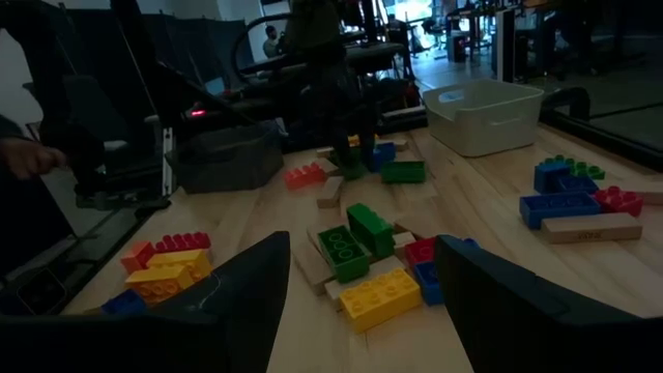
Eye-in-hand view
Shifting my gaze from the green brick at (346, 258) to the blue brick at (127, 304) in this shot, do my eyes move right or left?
left
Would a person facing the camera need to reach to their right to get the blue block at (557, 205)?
no
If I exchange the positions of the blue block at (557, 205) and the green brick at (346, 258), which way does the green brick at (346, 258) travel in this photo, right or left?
right
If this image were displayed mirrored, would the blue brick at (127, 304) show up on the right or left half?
right
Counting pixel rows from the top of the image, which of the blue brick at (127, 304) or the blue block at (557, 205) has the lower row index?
the blue block
